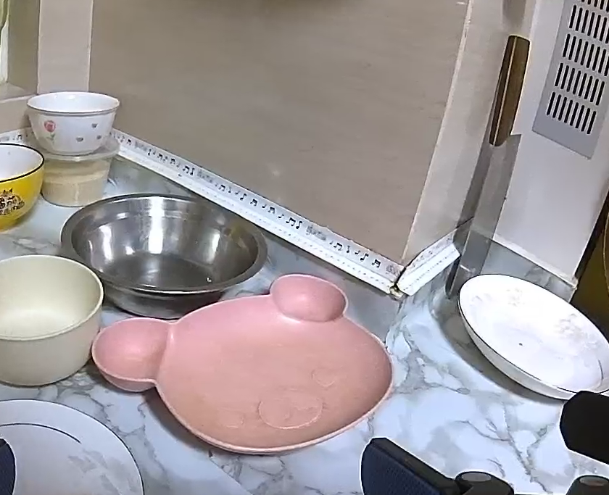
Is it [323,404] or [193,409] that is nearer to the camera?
[193,409]

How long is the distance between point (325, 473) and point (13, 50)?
0.65 metres

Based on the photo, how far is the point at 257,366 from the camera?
1.409ft

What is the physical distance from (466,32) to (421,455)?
32.7 cm

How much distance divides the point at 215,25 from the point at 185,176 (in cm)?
17.7

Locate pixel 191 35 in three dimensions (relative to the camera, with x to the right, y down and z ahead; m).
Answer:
(-0.113, -0.234, 0.553)

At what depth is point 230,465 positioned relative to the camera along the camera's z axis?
0.34 m

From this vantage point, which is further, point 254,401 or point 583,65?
point 583,65

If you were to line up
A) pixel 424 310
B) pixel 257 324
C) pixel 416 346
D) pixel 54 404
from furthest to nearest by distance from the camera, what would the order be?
1. pixel 424 310
2. pixel 416 346
3. pixel 257 324
4. pixel 54 404

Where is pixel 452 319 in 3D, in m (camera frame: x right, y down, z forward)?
(0.163, 0.074, 0.576)

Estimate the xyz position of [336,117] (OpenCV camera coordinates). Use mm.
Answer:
(32, -118, 484)

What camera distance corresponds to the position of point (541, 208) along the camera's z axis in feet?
2.05

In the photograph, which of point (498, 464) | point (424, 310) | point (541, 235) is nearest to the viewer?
point (498, 464)

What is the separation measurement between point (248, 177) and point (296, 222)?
0.242ft

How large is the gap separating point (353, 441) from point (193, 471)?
0.12 meters

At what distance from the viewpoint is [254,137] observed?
1.790 ft

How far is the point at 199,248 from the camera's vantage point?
1.758 feet

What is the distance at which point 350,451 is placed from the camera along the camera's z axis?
1.245 feet

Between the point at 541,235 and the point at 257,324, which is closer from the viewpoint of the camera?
the point at 257,324

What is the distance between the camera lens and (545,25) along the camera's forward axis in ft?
1.83

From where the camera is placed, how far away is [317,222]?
20.92 inches

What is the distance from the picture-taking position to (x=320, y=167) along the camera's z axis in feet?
1.68

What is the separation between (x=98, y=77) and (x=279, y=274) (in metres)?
0.37
